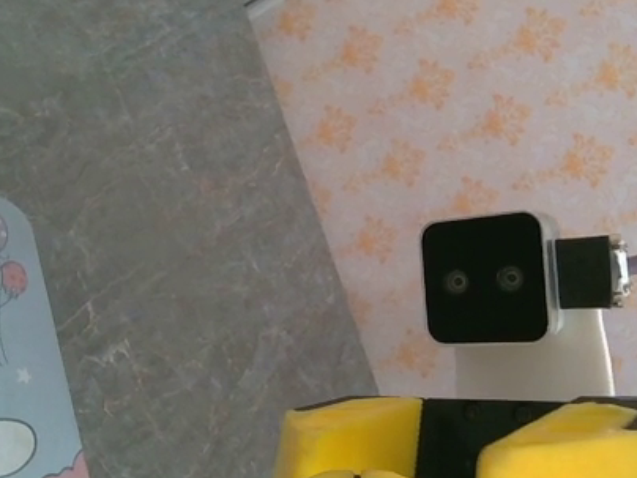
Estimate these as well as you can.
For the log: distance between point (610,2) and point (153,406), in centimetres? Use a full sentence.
The real-world distance between point (610,2) and point (153,406) is approximately 58.0 centimetres.
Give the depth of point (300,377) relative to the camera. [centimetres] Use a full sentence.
The camera sees point (300,377) at a depth of 54.0 centimetres.
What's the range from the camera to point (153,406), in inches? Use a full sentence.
The camera is separated from point (153,406) by 14.9 inches.
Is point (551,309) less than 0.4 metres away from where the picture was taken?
yes
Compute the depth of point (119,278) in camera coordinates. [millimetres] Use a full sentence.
Seen from the camera, point (119,278) lies at a depth of 393 millimetres.
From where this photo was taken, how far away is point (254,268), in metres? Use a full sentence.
From where the picture was taken, point (254,268) is about 0.541 metres away.
